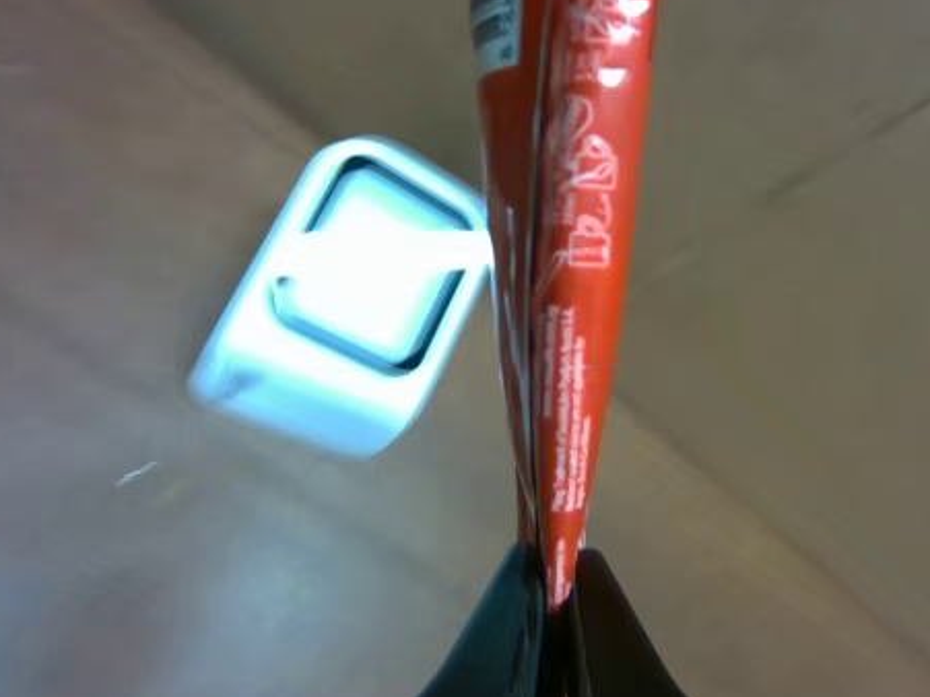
Asked which side of the thin red snack packet seen at (566, 236) the white barcode scanner is on, which answer would be the truth, right or left? -> left
Filling the blank in 'the thin red snack packet seen at (566, 236) is to the ___ of the white barcode scanner', which word makes it true, left or right? -> right
